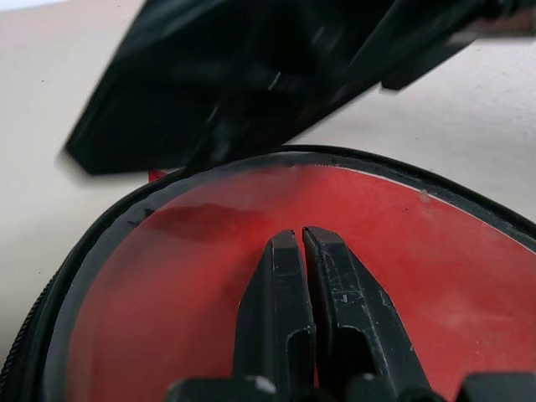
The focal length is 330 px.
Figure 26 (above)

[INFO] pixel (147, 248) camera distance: 11.2 centimetres.
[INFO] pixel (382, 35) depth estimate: 7.4 centimetres.
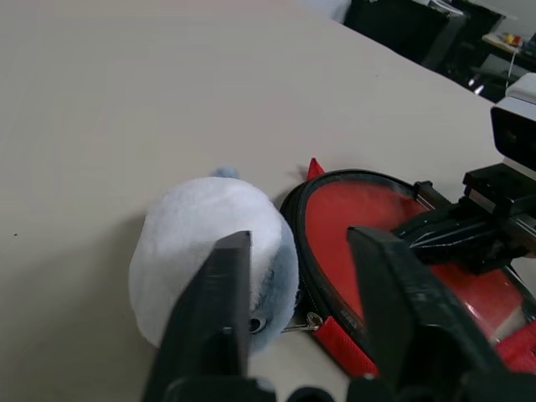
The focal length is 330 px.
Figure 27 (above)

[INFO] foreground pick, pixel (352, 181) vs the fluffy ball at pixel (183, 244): The fluffy ball at pixel (183, 244).
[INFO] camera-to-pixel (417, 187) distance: 27.2 centimetres.
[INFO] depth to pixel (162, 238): 12.2 centimetres.
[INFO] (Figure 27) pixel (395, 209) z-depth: 25.7 centimetres.
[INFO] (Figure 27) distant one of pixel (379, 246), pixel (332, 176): Pixel (332, 176).
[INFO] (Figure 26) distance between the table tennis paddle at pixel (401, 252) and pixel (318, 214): 3.2 centimetres.
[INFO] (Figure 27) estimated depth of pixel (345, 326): 15.7 centimetres.
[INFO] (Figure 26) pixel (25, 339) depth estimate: 8.6 centimetres.
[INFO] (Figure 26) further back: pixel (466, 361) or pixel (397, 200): Pixel (397, 200).
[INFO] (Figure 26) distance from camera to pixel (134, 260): 10.8 centimetres.
